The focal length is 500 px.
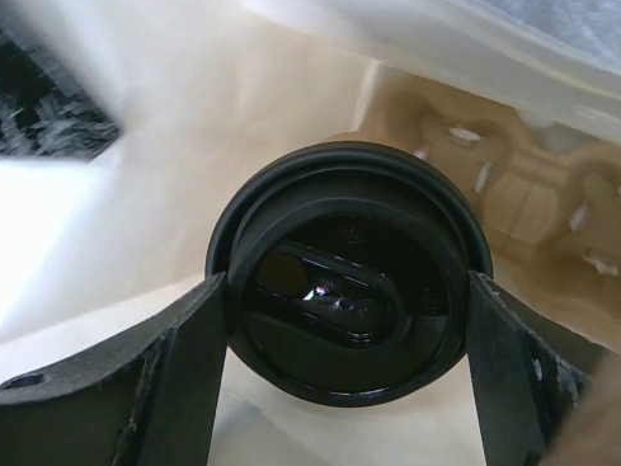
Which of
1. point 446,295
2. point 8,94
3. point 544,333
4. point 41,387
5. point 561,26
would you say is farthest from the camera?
point 561,26

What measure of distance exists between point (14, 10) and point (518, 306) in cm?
12.8

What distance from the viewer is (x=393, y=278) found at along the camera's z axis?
13.9 centimetres

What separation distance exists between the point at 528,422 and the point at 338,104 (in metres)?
0.14

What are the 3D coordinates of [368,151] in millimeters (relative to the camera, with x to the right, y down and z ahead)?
(16, -23, 137)

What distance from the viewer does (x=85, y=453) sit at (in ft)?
0.22

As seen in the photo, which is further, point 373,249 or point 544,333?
point 373,249

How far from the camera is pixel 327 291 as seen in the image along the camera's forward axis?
0.468 feet

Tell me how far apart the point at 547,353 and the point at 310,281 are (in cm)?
7.3

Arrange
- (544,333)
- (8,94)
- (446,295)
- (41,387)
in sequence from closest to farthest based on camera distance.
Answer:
(41,387) → (544,333) → (8,94) → (446,295)

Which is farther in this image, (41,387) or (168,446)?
(168,446)

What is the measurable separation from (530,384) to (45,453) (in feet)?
0.24

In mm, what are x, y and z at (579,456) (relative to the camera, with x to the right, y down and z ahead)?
(38, 32, 68)

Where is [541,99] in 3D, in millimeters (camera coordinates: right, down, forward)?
(82, -47, 168)

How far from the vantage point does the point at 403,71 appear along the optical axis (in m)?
0.18

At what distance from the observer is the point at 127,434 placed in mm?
78

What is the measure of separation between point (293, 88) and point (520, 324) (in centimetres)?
13.2

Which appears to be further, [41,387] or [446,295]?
[446,295]

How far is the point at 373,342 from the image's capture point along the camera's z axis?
14.7 centimetres

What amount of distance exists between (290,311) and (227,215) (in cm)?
3.3

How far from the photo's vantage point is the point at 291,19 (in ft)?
0.62

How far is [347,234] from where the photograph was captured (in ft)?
0.45

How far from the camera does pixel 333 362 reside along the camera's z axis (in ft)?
0.49
